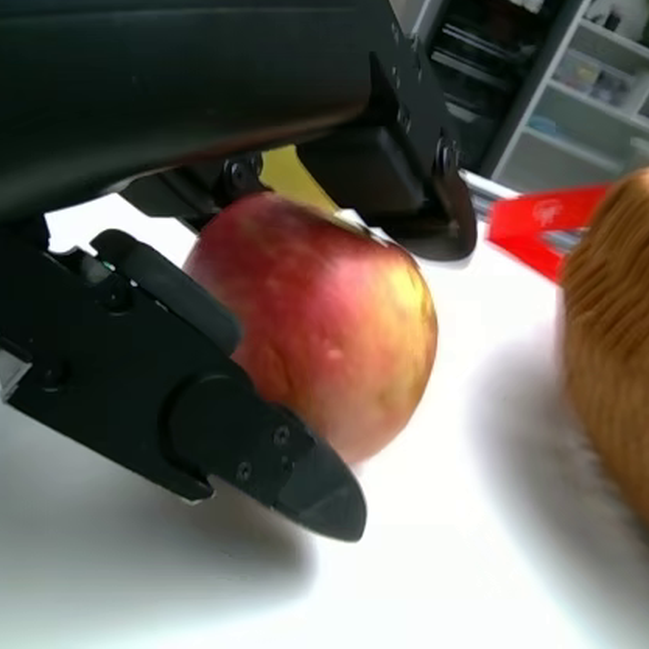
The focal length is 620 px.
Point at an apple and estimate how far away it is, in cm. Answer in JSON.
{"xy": [330, 299], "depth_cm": 12.8}
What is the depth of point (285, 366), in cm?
12.4
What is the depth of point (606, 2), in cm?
348.2
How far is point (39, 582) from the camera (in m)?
0.12
